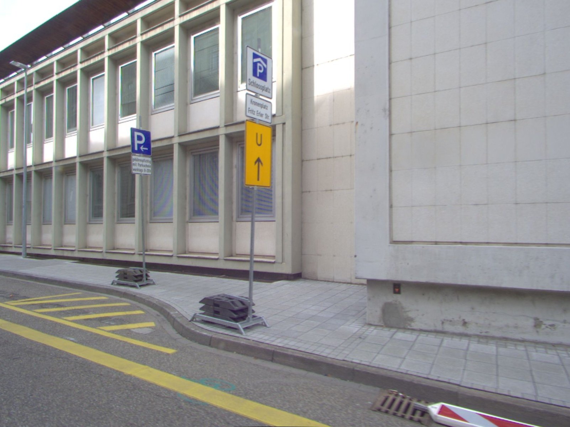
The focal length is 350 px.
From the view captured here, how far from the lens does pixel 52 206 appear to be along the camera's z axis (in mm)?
15996

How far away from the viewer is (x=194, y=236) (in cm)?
1105

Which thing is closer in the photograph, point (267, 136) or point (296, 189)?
point (267, 136)

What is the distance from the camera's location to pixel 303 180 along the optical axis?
9337 millimetres

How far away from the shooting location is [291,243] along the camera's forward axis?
29.1 feet

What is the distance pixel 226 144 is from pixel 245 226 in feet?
7.78

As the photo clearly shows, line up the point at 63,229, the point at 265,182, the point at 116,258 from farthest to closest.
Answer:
the point at 63,229
the point at 116,258
the point at 265,182

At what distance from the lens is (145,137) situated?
8.58 metres

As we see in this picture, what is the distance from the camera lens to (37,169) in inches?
632

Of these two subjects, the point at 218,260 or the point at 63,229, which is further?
the point at 63,229

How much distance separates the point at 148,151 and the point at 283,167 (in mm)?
3410

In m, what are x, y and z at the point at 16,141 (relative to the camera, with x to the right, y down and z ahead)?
(-14.64, -3.76, 18.65)

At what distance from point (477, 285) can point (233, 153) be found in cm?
751

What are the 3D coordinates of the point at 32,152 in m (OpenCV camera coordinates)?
(-12.60, -2.94, 17.07)

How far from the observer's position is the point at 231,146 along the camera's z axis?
10.3 m

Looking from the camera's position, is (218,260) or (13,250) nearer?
(218,260)

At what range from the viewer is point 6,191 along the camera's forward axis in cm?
1831

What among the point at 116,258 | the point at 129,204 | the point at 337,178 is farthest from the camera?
the point at 129,204

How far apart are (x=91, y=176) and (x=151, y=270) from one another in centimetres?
580

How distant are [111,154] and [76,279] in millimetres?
5323

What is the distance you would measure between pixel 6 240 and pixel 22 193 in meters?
3.03

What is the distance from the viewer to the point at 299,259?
908 centimetres

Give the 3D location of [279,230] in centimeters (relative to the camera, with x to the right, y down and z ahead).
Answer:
(-16, 41, 907)
